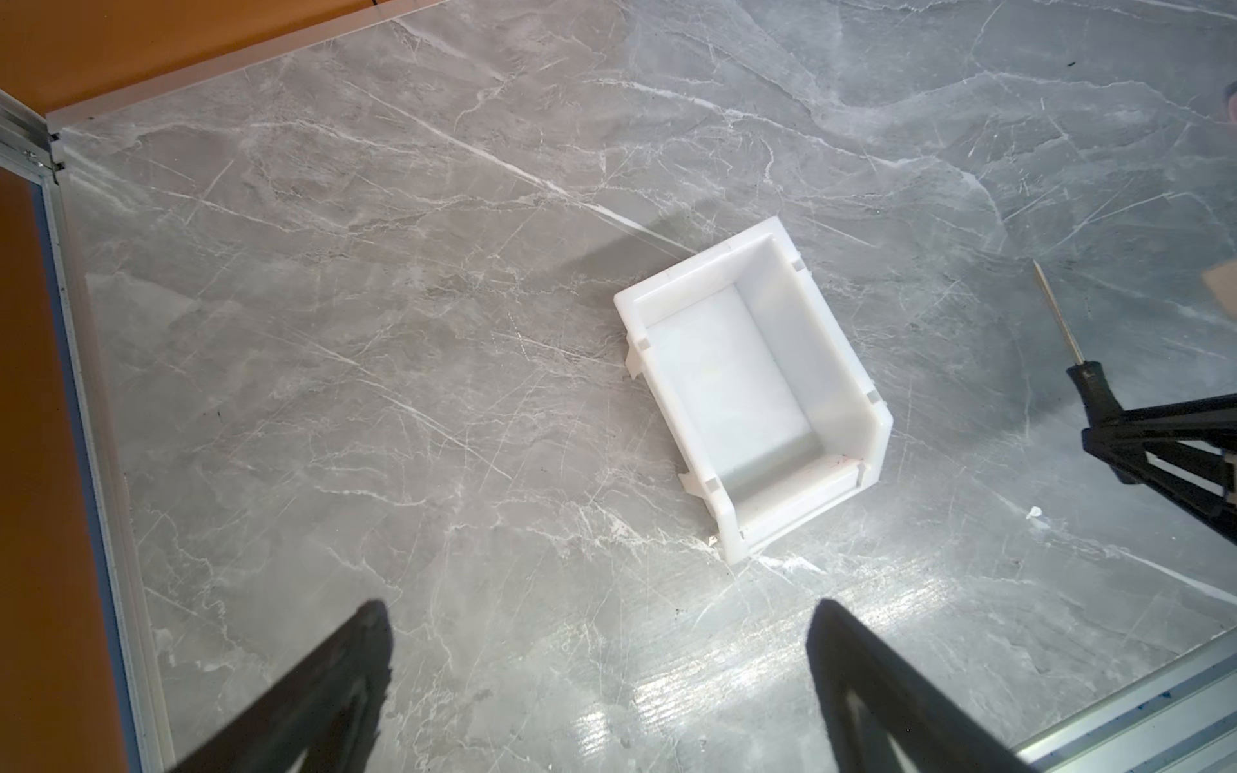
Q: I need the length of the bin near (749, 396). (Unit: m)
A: approx. 0.184 m
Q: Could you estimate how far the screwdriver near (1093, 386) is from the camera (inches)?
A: approx. 11.1 in
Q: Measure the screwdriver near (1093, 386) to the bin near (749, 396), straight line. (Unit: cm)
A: approx. 21.4 cm
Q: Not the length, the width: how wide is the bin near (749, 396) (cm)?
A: approx. 12.4 cm
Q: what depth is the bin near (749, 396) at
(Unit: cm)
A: approx. 33.8 cm
